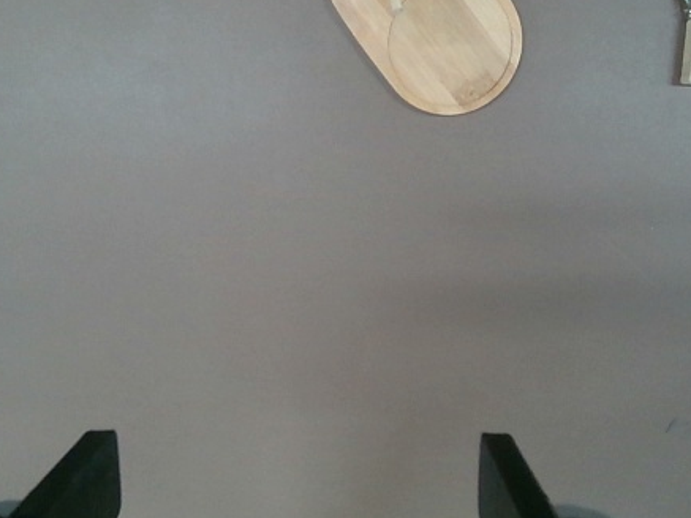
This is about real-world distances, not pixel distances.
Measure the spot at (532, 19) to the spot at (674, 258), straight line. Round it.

Roughly 29 centimeters in a straight line.

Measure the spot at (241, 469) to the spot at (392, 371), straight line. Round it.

Roughly 20 centimeters in a straight line.

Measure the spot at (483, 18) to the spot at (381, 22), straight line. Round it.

Roughly 10 centimeters in a straight line.

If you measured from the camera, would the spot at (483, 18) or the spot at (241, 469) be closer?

The nearer one is the spot at (483, 18).

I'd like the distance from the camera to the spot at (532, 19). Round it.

I'd estimate 59 centimeters.

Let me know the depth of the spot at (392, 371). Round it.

I'd estimate 66 centimeters.

